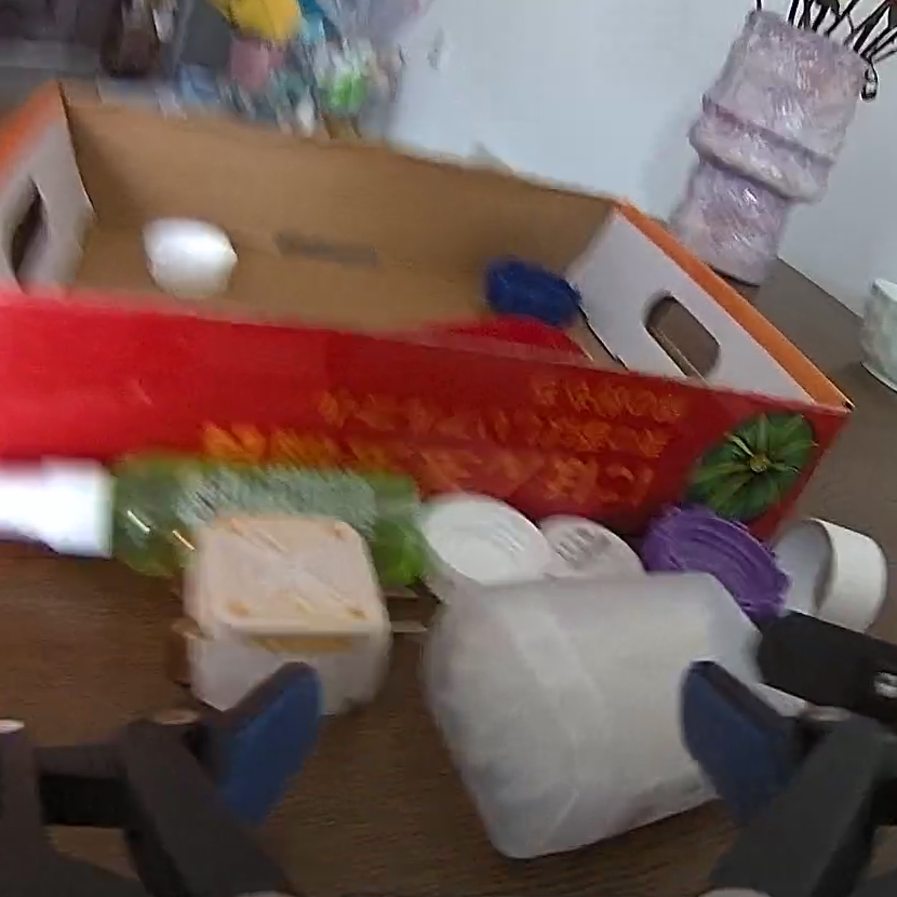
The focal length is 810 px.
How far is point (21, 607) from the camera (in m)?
0.182
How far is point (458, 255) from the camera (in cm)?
44.9
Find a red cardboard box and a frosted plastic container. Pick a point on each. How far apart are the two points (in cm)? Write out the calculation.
Red cardboard box: pixel (42, 339), depth ≈ 17.8 cm
Frosted plastic container: pixel (277, 593), depth ≈ 18.0 cm
Gap across the image ≈ 8.9 cm
Depth gap = 18.0 − 17.8 = 0.2 cm
Total distance = √(gap across the image² + depth gap²) = √(8.9² + 0.2²) = 8.9 cm
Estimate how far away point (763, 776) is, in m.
0.102
